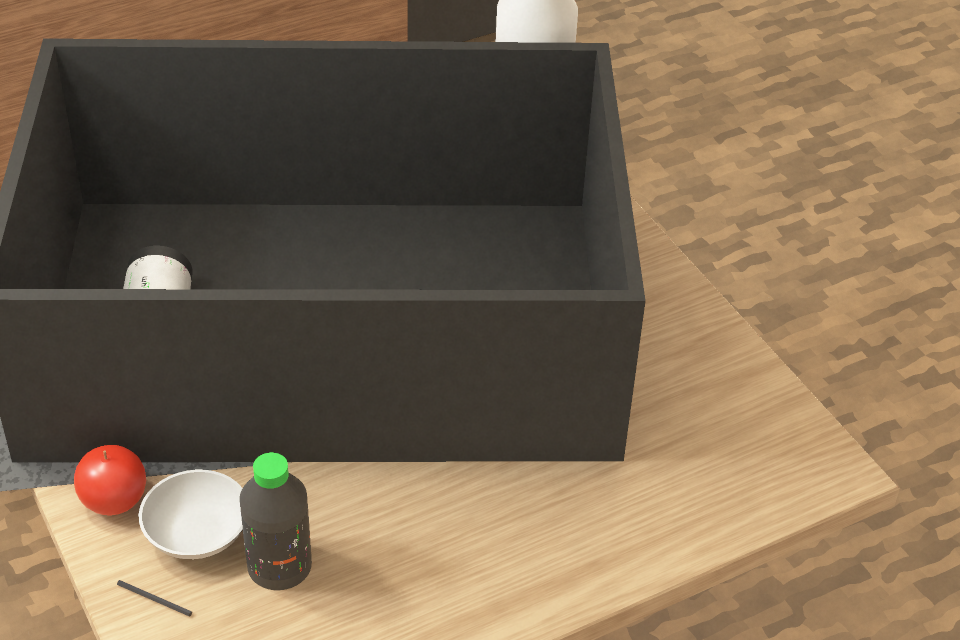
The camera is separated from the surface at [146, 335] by 149 centimeters.
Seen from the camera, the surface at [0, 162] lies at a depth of 221 centimeters.
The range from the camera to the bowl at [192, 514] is 157 centimeters.
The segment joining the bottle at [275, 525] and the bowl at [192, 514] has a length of 15 centimeters.
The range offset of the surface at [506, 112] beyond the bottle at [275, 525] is 36 centimeters.
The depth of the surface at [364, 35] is 238 centimeters.
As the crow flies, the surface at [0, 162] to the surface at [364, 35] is 54 centimeters.
